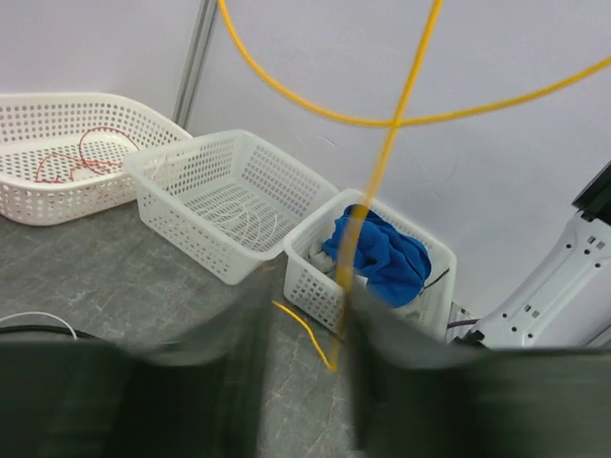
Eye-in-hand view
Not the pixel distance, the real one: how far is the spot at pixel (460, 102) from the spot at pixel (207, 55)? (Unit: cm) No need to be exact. 56 centimeters or so.
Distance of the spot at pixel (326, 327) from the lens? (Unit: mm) It's 580 millimeters away.
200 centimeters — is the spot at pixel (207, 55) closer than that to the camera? yes
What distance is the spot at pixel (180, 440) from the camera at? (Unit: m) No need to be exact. 0.05 meters or so.
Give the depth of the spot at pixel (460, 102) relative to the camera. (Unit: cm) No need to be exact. Looks like 68 centimeters.
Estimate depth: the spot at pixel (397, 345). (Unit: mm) The spot at pixel (397, 345) sits about 73 millimeters away.
